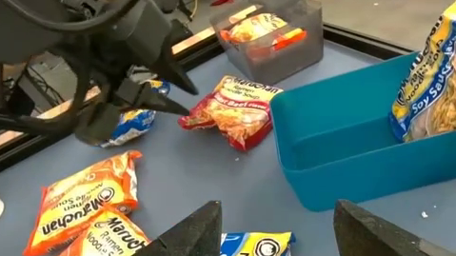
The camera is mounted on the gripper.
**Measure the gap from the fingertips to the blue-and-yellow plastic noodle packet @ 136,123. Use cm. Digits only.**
39.1

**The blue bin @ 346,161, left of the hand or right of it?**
right

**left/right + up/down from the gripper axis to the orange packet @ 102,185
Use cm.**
19.6 to the left; 9.8 down

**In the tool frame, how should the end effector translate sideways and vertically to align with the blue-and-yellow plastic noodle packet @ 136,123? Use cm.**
18.4 to the left; 4.6 down

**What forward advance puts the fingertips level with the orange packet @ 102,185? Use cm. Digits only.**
24.3

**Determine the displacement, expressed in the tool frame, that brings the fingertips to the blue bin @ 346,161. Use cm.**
5.8 to the right; 2.7 down; 13.3 forward

